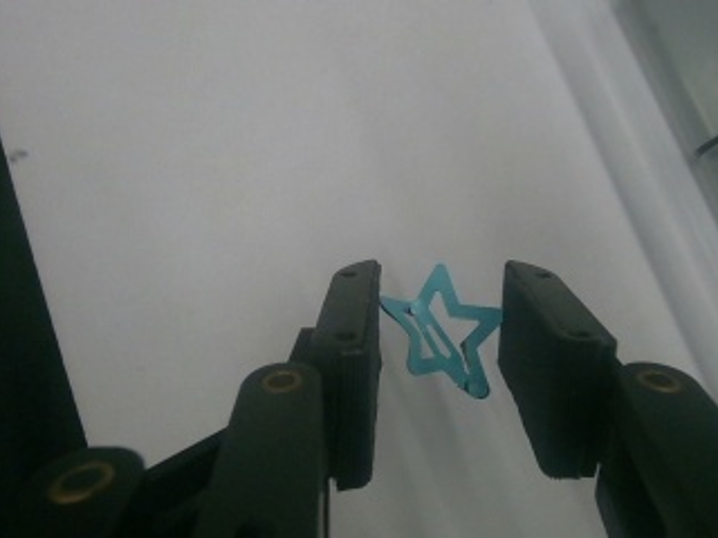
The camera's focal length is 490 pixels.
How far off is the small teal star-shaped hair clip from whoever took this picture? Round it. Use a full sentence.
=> The distance between the lens and the small teal star-shaped hair clip is 9 centimetres.
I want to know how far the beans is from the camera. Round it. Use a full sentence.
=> I'd need a view that shows the beans, and this one doesn't.
